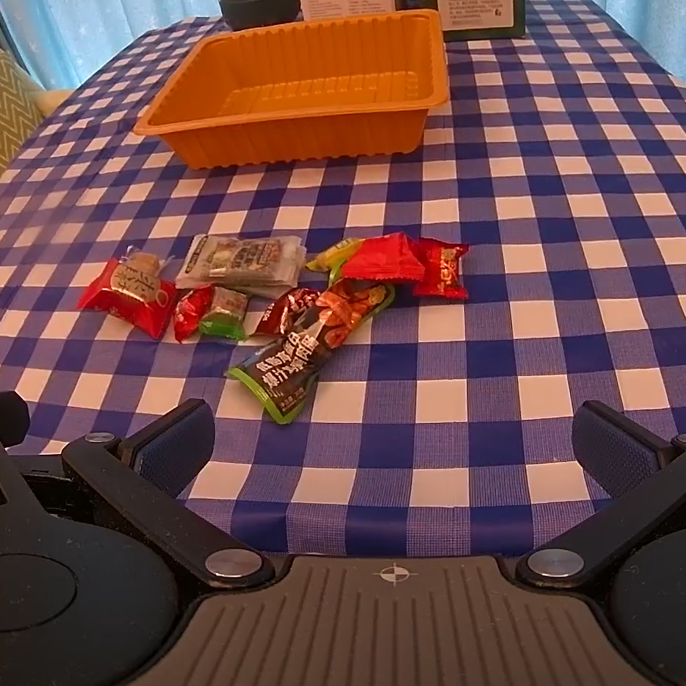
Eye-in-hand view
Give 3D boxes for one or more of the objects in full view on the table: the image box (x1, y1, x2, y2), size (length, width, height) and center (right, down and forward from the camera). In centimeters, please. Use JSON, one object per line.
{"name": "green snack packet", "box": [227, 279, 394, 424], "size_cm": [10.6, 3.8, 2.4], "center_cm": [-1.3, -0.3, 32.0]}
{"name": "green snack packet", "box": [198, 286, 248, 342], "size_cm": [2.9, 2.5, 1.7], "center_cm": [-7.6, -1.6, 34.9]}

